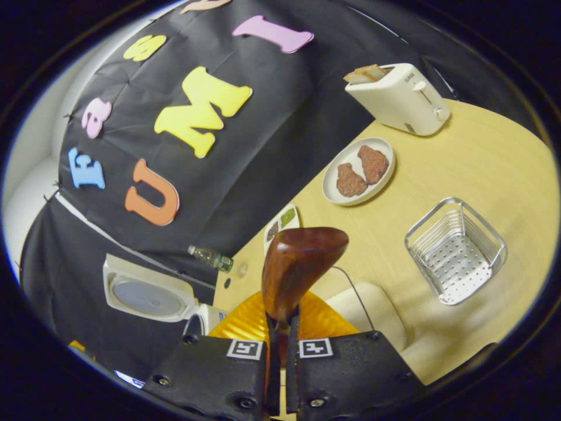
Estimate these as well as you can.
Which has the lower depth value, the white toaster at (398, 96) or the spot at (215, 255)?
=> The white toaster at (398, 96).
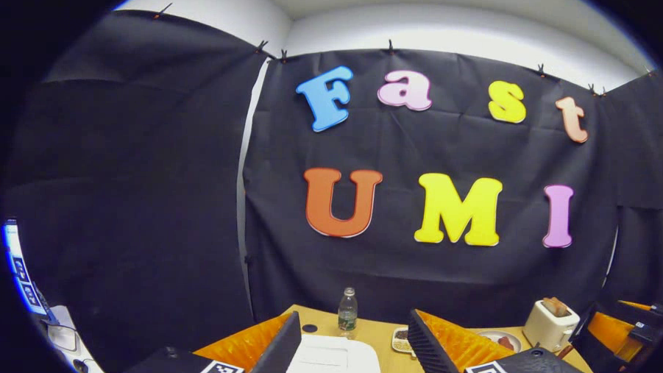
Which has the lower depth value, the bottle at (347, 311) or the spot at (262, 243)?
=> The bottle at (347, 311).
